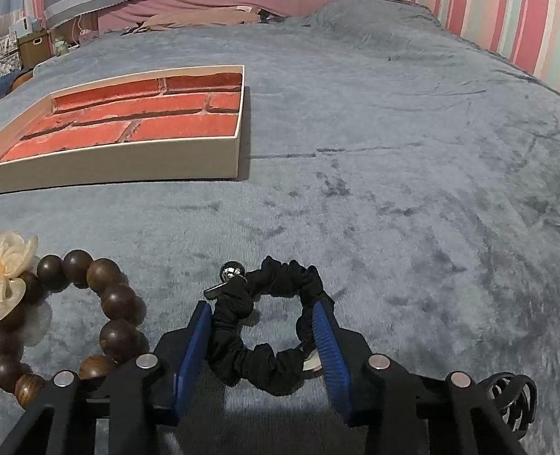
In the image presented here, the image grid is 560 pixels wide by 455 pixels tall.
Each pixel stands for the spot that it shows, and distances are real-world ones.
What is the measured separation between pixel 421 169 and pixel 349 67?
416mm

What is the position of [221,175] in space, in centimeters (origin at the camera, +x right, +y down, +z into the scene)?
(-4.4, -3.9, 20.9)

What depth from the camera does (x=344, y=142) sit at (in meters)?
0.27

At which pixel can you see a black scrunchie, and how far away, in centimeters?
[273,313], 13.7 centimeters

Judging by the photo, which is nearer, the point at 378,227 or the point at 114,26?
the point at 378,227

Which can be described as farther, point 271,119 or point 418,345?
point 271,119

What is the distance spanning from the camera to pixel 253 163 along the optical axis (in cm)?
23.2

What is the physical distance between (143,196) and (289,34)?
1.00m

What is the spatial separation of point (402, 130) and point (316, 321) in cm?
28.5

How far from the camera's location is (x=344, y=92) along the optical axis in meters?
0.40

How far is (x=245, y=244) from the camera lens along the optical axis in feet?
0.55

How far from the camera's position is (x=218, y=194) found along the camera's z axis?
19.8 cm

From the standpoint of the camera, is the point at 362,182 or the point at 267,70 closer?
the point at 362,182

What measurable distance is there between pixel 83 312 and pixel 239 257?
0.09 m

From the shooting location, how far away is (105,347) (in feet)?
0.33

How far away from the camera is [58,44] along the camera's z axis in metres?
1.26

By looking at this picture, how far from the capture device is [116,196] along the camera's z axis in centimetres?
18.9

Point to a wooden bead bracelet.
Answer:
[111,304]

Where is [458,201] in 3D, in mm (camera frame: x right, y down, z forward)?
(152, -23, 208)
